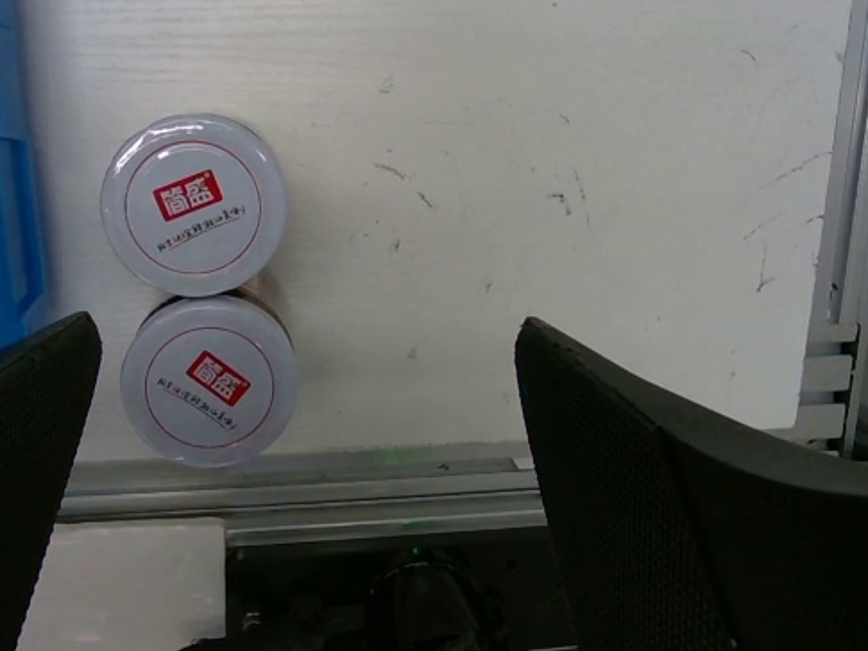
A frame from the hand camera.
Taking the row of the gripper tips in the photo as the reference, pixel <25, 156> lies above it.
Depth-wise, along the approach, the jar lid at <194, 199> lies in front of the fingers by 0.078 metres.
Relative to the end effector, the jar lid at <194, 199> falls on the left.
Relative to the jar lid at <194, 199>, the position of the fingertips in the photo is lower.
